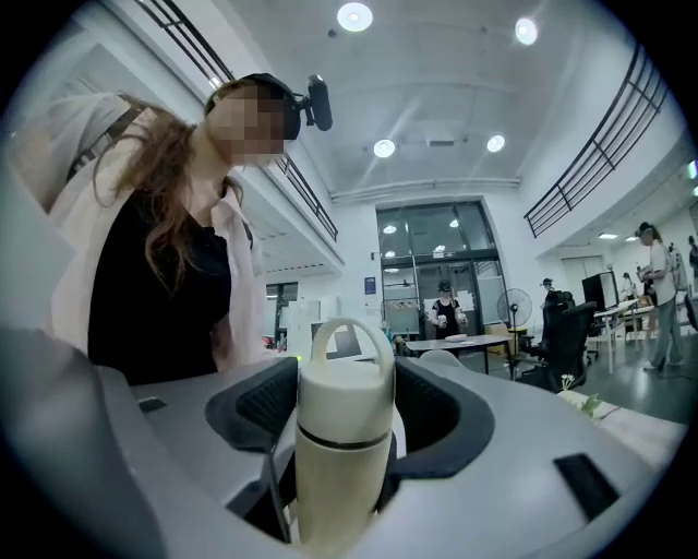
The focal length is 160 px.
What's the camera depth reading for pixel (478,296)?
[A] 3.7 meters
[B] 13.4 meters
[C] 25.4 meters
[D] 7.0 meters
[A] 3.7 meters
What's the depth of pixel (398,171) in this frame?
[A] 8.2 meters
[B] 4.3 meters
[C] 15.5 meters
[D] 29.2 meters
[B] 4.3 meters
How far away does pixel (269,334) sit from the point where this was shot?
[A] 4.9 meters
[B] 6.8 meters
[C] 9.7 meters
[A] 4.9 meters
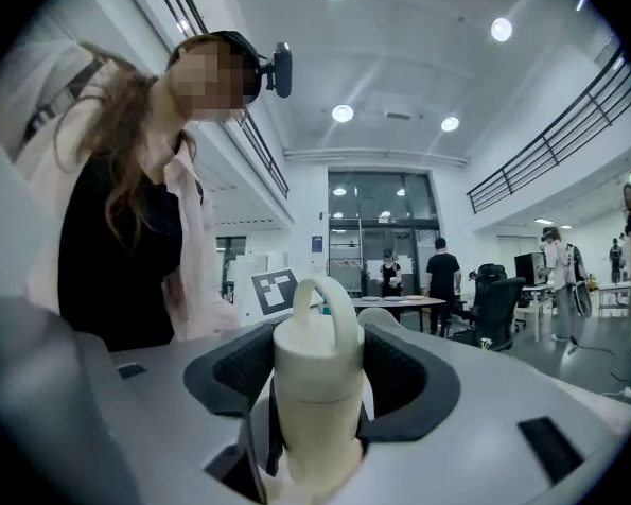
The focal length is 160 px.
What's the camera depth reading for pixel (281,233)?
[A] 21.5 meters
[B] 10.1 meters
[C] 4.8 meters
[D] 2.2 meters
[C] 4.8 meters
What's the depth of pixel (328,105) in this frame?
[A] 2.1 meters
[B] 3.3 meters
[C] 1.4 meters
[B] 3.3 meters
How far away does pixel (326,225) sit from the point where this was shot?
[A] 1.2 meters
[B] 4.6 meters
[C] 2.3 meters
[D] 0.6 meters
[B] 4.6 meters
